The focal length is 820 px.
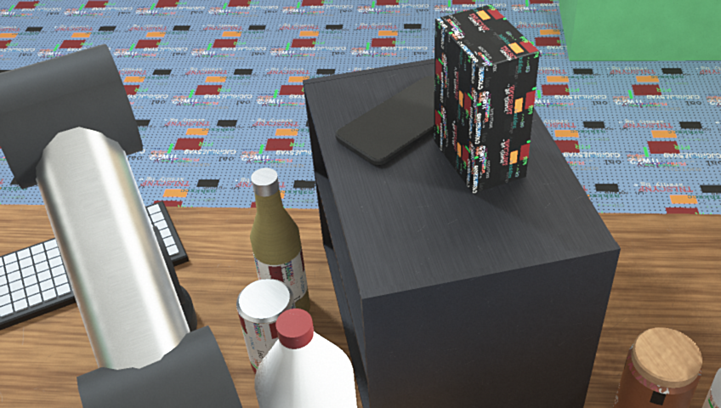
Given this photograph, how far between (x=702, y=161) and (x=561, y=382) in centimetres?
164.6

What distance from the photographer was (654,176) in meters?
2.29

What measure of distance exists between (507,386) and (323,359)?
0.26 m

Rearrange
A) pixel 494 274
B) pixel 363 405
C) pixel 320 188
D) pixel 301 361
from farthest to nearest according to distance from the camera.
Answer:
pixel 320 188 > pixel 363 405 > pixel 494 274 > pixel 301 361

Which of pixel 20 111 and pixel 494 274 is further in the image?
pixel 494 274

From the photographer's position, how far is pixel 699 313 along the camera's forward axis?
3.438 ft

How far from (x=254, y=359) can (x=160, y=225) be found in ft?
1.01

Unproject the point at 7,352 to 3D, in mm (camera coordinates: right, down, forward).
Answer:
(-456, 192, 1064)

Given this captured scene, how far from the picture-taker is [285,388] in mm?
693

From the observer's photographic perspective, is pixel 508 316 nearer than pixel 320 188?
Yes

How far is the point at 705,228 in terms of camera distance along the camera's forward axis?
1155 millimetres

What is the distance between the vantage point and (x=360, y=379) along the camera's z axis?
3.256 feet

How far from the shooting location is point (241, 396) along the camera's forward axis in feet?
3.26

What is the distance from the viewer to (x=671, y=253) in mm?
1124

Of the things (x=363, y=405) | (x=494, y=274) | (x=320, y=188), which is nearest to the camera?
(x=494, y=274)

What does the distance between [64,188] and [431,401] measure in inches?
16.81

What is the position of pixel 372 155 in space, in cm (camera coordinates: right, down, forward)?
(1.3, -5.0, 85.9)

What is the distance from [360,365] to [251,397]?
13.8 centimetres

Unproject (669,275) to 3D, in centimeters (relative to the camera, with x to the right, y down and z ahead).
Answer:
(41.1, 9.6, 109.5)

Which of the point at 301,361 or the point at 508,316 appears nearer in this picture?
the point at 301,361

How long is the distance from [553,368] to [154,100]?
2077 mm

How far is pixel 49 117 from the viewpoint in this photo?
69.5 centimetres

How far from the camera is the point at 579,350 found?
85.5 cm
